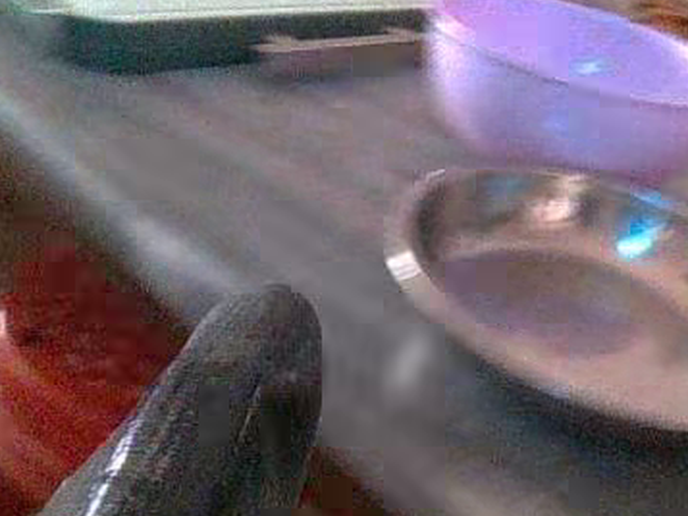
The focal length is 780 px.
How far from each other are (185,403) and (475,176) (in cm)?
20.8

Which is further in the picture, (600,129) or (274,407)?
(600,129)

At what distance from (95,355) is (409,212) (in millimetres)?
390

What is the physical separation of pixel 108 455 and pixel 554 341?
17.5 cm

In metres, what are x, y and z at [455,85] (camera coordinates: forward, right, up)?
(0.297, 0.043, 0.066)

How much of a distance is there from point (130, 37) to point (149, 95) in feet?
0.123

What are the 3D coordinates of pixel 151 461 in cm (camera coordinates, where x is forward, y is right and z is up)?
(6.5, -1.5, -1.6)

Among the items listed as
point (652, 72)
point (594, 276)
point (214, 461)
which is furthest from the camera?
point (652, 72)

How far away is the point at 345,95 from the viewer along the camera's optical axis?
15.62 inches

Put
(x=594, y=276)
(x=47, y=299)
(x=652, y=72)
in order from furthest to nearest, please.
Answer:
(x=47, y=299) > (x=652, y=72) > (x=594, y=276)

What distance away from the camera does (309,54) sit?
0.415 meters

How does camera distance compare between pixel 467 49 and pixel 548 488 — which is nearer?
pixel 548 488

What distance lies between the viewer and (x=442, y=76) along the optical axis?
0.303 meters

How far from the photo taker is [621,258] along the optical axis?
260mm

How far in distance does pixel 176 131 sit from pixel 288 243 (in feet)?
0.306

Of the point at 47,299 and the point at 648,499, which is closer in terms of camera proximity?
the point at 648,499

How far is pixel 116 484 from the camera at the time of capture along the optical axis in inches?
2.49

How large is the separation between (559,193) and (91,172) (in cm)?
16.5

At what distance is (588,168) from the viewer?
0.292 meters

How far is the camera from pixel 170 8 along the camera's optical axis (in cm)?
40.2

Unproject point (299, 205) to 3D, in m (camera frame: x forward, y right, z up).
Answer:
(0.291, -0.016, 0.019)

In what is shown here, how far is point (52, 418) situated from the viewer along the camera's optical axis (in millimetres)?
531

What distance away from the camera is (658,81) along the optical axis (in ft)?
1.187
